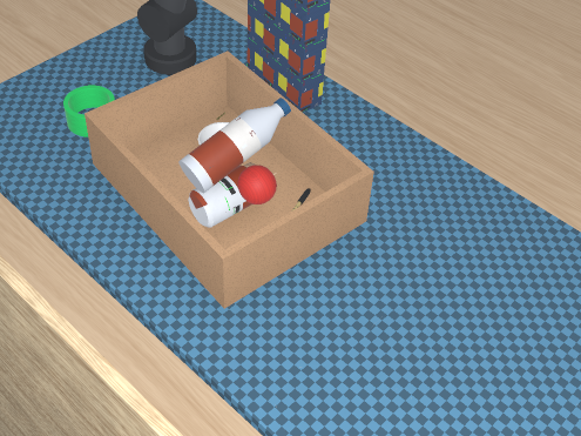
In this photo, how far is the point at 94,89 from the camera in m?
1.590

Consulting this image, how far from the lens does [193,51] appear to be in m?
1.700

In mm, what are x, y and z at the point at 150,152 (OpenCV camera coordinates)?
(-255, -120, 1542)

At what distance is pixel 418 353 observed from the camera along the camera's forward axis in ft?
4.194

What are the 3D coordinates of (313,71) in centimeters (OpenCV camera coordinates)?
(4.4, -27.5, 157.5)

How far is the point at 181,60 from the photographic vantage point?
167.9 centimetres

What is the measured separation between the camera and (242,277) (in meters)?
1.297

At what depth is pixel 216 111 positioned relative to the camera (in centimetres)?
162.6

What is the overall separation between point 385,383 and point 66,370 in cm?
45.2

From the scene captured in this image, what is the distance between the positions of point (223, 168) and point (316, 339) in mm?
306

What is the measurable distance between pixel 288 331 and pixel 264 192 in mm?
225

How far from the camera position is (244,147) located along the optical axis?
4.465 ft

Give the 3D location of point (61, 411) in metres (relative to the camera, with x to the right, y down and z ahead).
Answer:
(-0.359, 0.303, 1.350)

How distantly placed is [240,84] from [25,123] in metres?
0.411

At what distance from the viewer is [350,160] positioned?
1.380 m

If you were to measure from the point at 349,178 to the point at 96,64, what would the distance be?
2.070ft

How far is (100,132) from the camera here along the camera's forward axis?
4.621 ft
